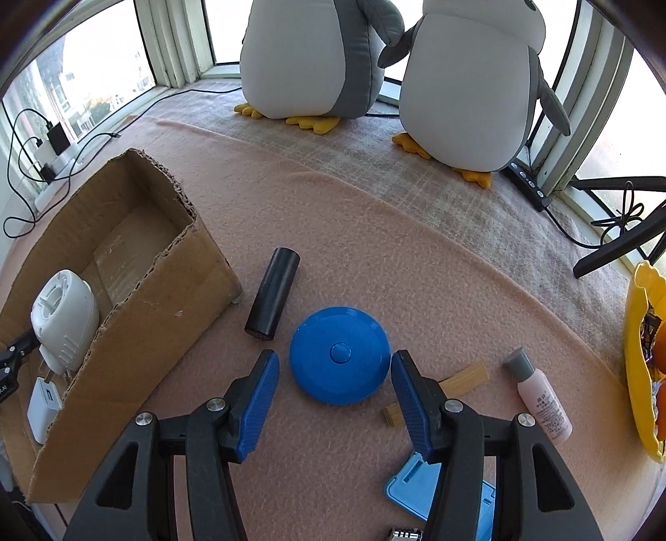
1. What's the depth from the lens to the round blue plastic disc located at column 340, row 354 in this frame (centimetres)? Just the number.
12.1
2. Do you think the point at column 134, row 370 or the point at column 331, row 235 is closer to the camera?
point at column 134, row 370
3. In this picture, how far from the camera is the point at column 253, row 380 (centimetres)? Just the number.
9.1
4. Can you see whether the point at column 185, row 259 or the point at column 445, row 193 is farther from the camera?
point at column 445, row 193
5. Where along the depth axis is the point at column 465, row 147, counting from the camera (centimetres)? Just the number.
17.6
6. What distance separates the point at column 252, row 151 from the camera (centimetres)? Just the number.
21.6
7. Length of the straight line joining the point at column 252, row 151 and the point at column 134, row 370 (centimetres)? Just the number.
21.3
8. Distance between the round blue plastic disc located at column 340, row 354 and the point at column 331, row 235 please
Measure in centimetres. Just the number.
8.3
